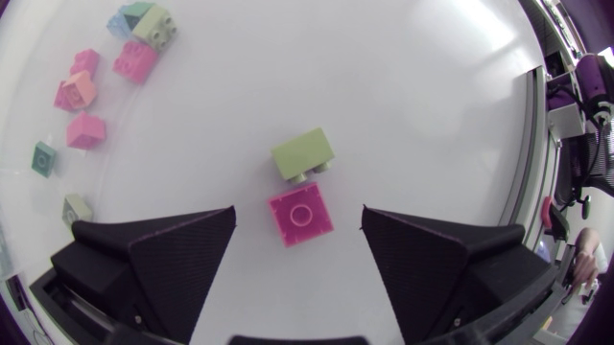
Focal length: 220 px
To grasp the pinkish-red brick at <299, 215>, the gripper must open about 31 mm.
To grasp the lime-green brick at <302, 154>, the gripper must open about 20 mm.
The estimated length of the lime-green brick at <302, 154> is 31 mm.
The lime-green brick at <302, 154> is at a depth of 119 mm.
The pinkish-red brick at <299, 215> is at a depth of 128 mm.
